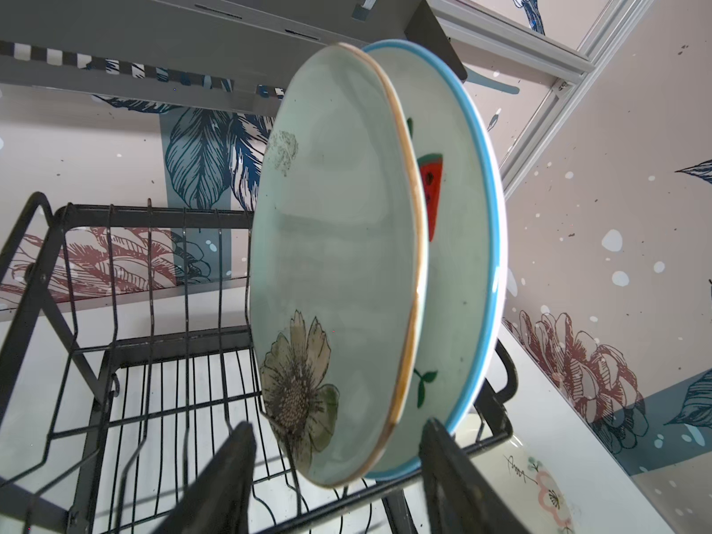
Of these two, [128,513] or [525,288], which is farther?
[525,288]

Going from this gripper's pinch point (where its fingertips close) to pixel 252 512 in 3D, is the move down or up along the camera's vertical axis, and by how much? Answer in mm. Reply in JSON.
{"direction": "down", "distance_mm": 186}

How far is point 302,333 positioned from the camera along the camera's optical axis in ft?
0.56

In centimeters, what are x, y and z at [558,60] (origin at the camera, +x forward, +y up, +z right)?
(47.4, 29.5, 30.6)

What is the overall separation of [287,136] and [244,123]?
245 mm

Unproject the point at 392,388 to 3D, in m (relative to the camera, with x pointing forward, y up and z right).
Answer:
(0.090, -0.033, 0.010)

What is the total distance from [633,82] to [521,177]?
0.21 meters

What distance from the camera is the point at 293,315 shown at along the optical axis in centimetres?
18.2

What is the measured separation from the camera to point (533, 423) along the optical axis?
52.4cm

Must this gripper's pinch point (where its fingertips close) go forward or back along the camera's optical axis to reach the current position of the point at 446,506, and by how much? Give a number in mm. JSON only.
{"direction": "back", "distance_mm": 17}

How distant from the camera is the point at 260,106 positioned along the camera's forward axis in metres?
0.22

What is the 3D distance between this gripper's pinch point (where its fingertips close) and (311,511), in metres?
0.07

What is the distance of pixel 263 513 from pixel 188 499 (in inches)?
12.45

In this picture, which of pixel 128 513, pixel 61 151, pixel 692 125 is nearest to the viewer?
pixel 128 513

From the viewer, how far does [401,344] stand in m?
0.08

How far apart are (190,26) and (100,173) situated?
0.907 ft

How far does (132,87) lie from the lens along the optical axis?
176 mm

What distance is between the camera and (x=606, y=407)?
59.1cm

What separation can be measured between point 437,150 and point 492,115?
21.52 inches

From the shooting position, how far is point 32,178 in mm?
304

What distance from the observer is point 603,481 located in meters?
0.50

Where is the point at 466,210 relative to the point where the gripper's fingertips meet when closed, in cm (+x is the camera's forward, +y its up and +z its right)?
(0.4, 6.6, 4.2)

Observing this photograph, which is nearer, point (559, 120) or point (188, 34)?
point (188, 34)

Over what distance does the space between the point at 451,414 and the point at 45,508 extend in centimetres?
24.3

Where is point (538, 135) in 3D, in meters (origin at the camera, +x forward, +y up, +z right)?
(0.615, 0.244, 0.358)

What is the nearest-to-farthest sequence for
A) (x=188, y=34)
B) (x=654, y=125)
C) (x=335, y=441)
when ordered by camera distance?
1. (x=335, y=441)
2. (x=188, y=34)
3. (x=654, y=125)

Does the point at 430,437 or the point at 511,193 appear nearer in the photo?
the point at 430,437
